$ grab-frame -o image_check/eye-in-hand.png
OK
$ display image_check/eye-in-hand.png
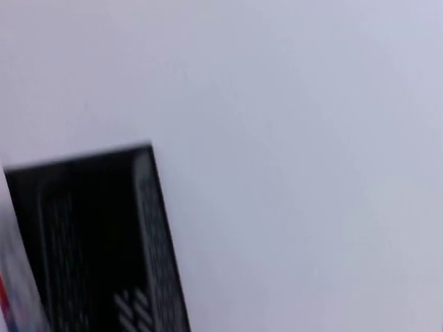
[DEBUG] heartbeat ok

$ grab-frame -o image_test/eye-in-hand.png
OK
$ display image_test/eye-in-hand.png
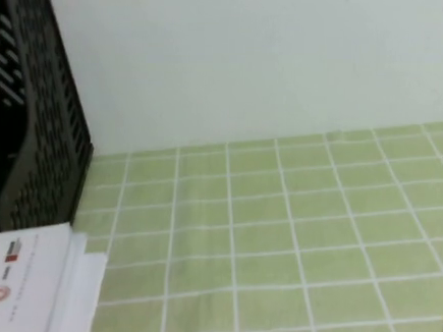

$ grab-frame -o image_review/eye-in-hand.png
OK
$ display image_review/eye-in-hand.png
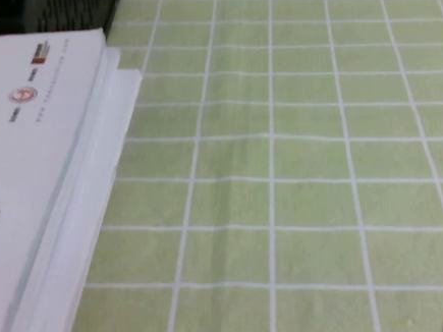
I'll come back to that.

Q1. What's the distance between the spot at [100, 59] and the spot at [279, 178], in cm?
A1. 13.2 centimeters

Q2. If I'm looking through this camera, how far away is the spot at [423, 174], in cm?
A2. 35.0 centimeters

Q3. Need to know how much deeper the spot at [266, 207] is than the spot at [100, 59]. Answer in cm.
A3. 7.0 centimeters

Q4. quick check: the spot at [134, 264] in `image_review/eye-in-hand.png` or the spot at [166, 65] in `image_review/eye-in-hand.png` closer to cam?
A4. the spot at [134, 264] in `image_review/eye-in-hand.png`

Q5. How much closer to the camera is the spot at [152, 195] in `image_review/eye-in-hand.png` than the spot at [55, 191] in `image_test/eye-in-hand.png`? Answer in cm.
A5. 10.0 centimeters

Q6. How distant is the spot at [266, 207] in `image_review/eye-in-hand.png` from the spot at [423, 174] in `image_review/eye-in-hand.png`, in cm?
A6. 9.3 centimeters

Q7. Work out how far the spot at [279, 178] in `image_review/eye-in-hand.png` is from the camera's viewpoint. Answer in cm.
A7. 35.3 centimeters

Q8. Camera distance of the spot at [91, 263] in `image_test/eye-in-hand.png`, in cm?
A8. 30.8 centimeters

